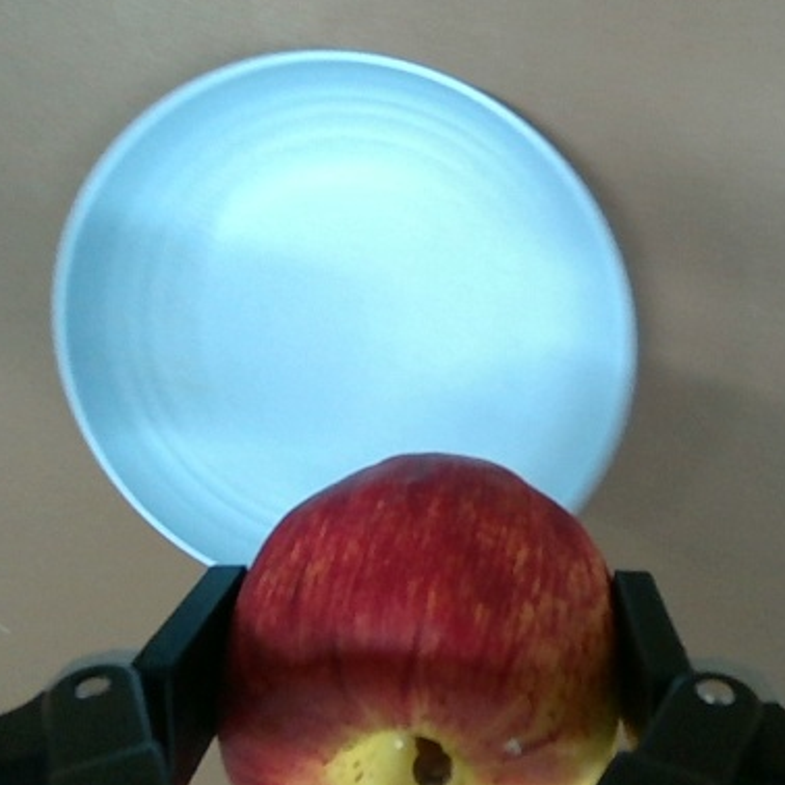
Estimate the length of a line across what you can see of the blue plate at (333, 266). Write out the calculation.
Actual size ≈ 19.5 cm
Opposite edges: (54, 340), (618, 252)
Size in pixels = √((618 − 54)² + (340 − 252)²) = 571 px
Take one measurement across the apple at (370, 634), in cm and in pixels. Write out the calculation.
Actual size ≈ 6.2 cm
Opposite edges: (231, 634), (613, 634)
Size in pixels = 613 − 231 = 382 px
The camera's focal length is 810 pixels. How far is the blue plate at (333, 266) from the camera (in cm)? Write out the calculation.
Distance = focal length × actual size ÷ size in pixels = 810 × 19.5 ÷ 571 = 27.7 cm
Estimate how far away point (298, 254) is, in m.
0.289
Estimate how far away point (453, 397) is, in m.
0.299
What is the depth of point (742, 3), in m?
0.265
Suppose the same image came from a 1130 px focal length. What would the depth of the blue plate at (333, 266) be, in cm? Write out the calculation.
Distance = focal length × actual size ÷ size in pixels = 1130 × 19.5 ÷ 571 = 38.6 cm
